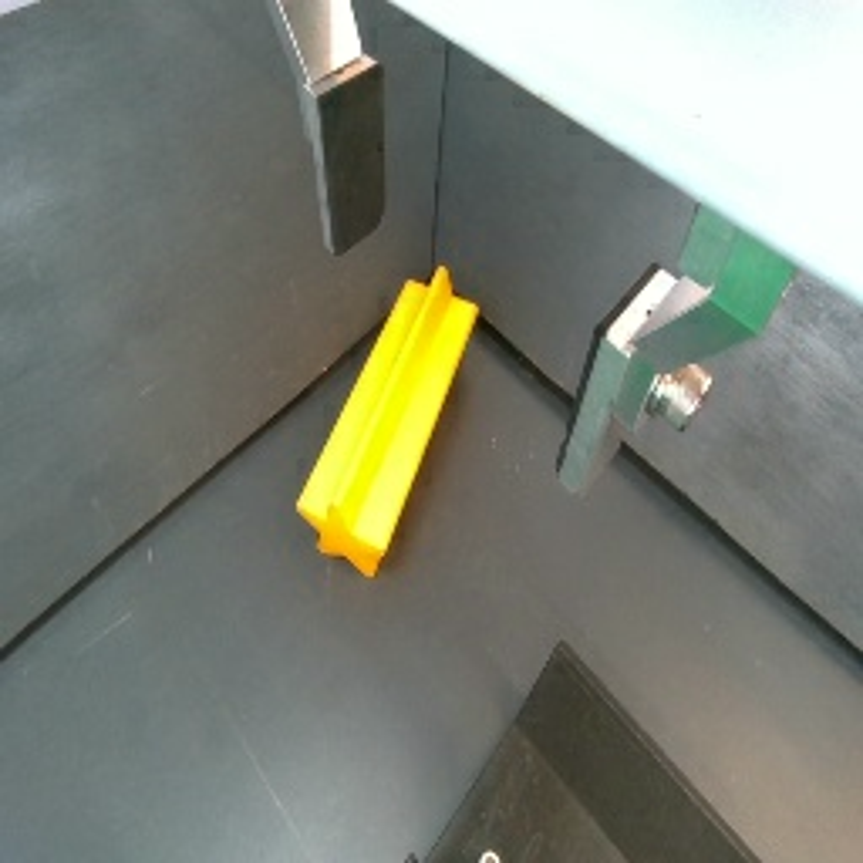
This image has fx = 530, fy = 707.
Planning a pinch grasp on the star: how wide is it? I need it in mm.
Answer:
54 millimeters
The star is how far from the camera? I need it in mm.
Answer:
297 millimeters
